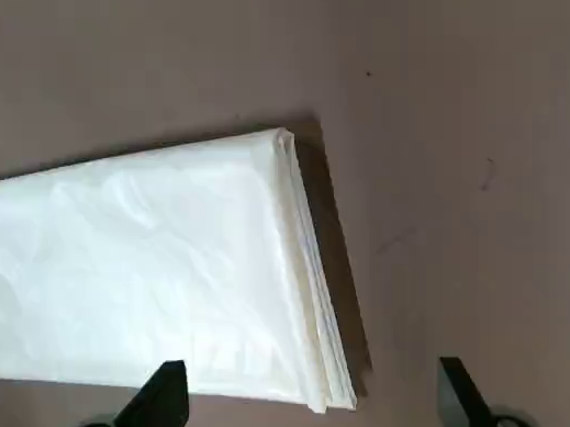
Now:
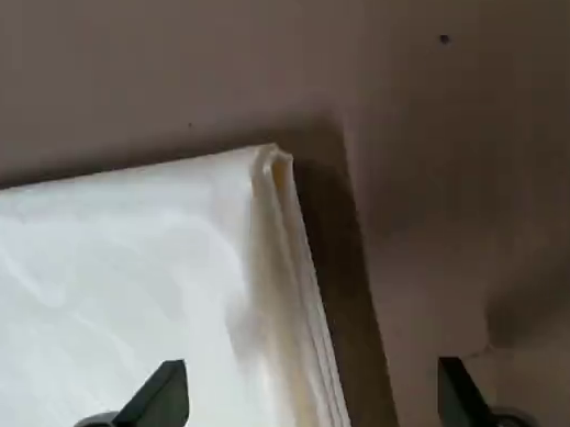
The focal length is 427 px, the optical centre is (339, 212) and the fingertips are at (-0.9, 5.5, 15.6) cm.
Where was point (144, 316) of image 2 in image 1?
[209, 231]
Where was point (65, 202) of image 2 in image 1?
[165, 160]
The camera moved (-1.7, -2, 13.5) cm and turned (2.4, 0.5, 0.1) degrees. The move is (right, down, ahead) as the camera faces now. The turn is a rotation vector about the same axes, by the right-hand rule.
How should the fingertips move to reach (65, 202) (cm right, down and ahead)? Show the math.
In image 1: (165, 160)
Lens distortion: small
Without the rotation = (165, 160) rotated by (-2.4, -0.5, -0.1) degrees = (161, 178)
Disparity in x = 161 − 65 = 96 px
Pixels from centre = 161 − 339 = -178 px
Depth = (focal length × move right − pixels from centre × move ahead) / disparity = (427 × (-1.7) − (-178) × 13.5) / 96 = (-725.9 − (-2403)) / 96 = 1677.1 / 96 = 17.5 cm
Right of the camera = (x − centre x) × depth / focal length = (65 − 339) × 17.5 / 427 = -11.2 cm
Down from the camera = (y − centre y) × depth / focal length = (202 − 212) × 17.5 / 427 = -0.4 cm
From the fingertips = (right, down, depth) − fingertips = (-11.2, -0.4, 17.5) − (-0.9, 5.5, 15.6) = (-10.3, -5.9, 1.9) cm
Between the fingers? no
